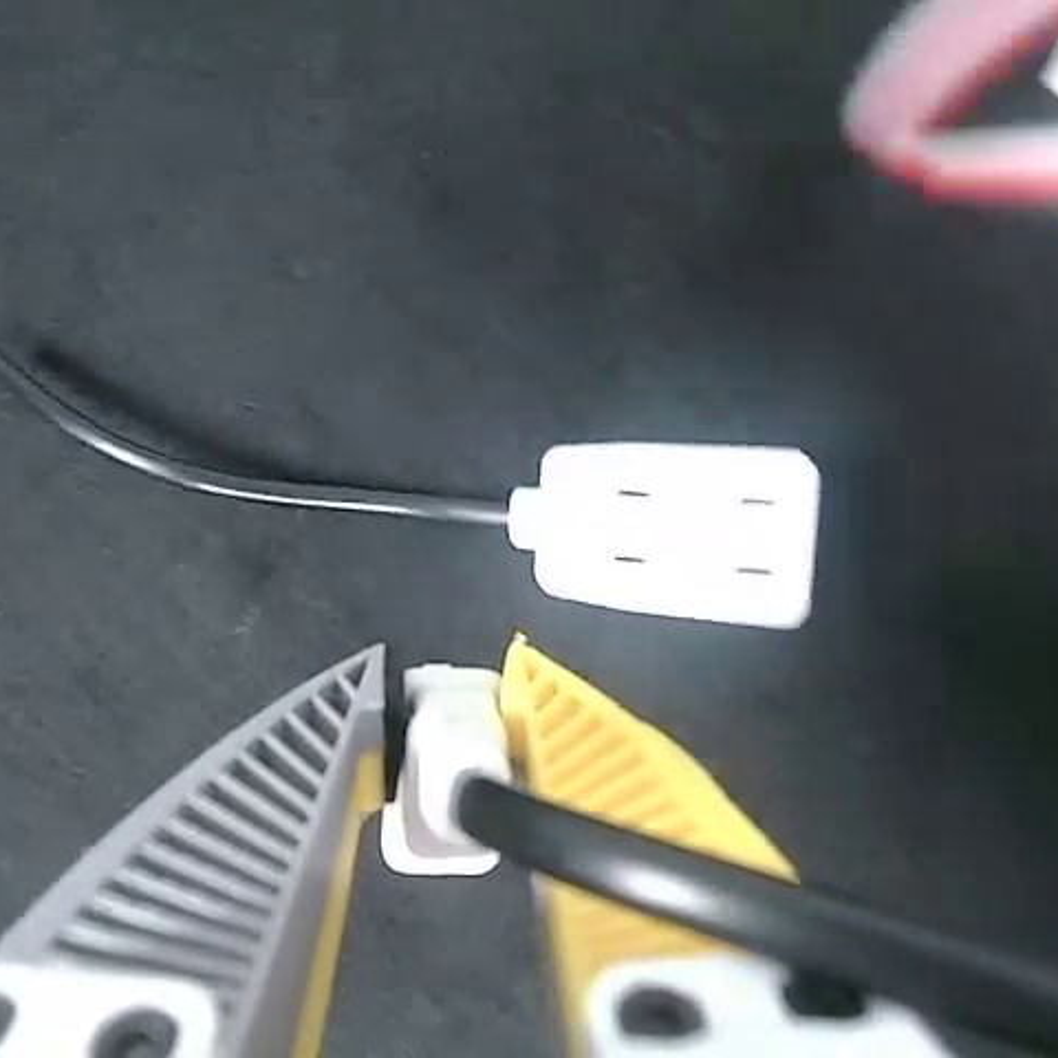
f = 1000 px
approx. length of the white plug seen at (671,530)	57 mm
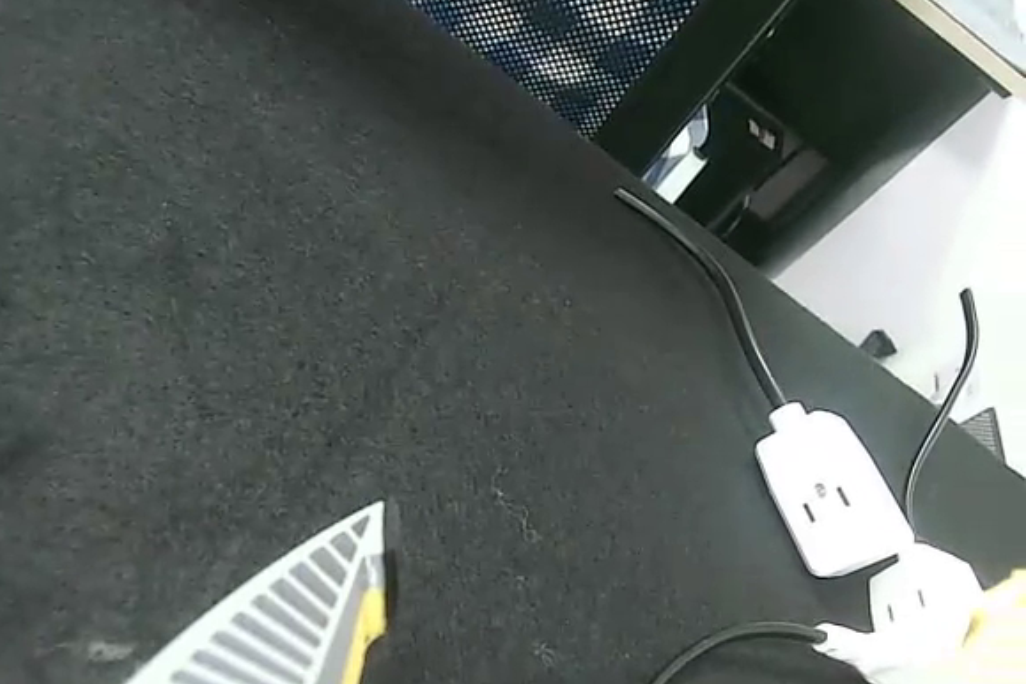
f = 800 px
approx. length of the plug seen at (842,516)	57 mm
